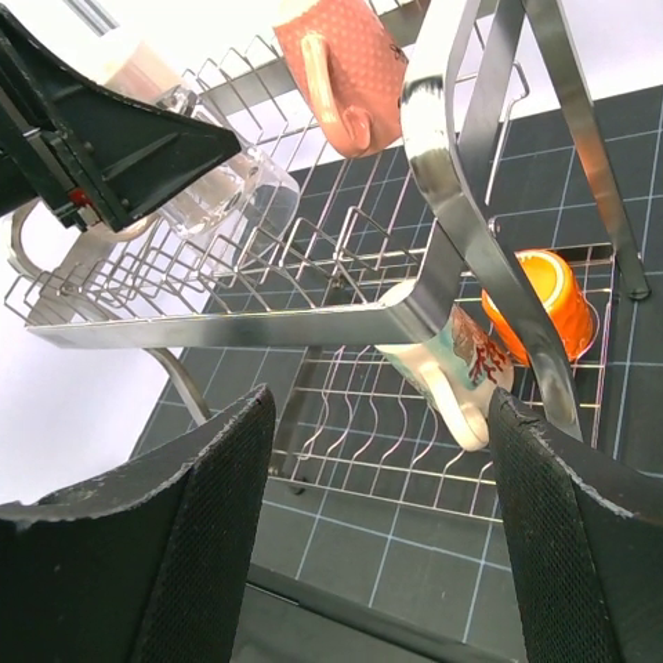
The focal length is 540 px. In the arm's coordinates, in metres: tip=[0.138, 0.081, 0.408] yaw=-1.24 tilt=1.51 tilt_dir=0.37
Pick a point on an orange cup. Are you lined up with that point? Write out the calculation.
Orange cup: at (551, 279)
Going straight down, the gripper lands at: (644, 605)
Offset right in the image ~ 0.006 m (as if seen from straight overhead; perspective puts the point's pixel left of the landing spot)
Offset up in the image ~ 0.242 m
Image right, in the arm's axes = (cos(yaw), sin(yaw)) = (cos(-1.24), sin(-1.24)) = (0.325, -0.946)
Image up, in the arm's axes = (-sin(yaw), cos(yaw)) = (0.946, 0.325)
Move = offset right * image right + offset up * image up = 0.006 * (0.325, -0.946) + 0.242 * (0.946, 0.325) = (0.231, 0.073) m
Target = tip + move = (0.138, 0.081) + (0.231, 0.073) = (0.369, 0.154) m
Distance to move = sqrt(0.231**2 + 0.073**2) = 0.242 m
Lined up (within 0.02 m)? 0.242 >= 0.02, so no
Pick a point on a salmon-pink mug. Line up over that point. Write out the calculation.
Salmon-pink mug: at (347, 62)
Going straight down, the gripper lands at: (644, 605)
Offset right in the image ~ -0.031 m
Offset up in the image ~ 0.221 m
Image right, in the arm's axes = (cos(yaw), sin(yaw)) = (cos(-1.24), sin(-1.24)) = (0.325, -0.946)
Image up, in the arm's axes = (-sin(yaw), cos(yaw)) = (0.946, 0.325)
Move = offset right * image right + offset up * image up = -0.031 * (0.325, -0.946) + 0.221 * (0.946, 0.325) = (0.199, 0.101) m
Target = tip + move = (0.138, 0.081) + (0.199, 0.101) = (0.337, 0.182) m
Distance to move = sqrt(0.199**2 + 0.101**2) = 0.223 m
Lined up already (within 0.02 m)? 0.223 >= 0.02, so no
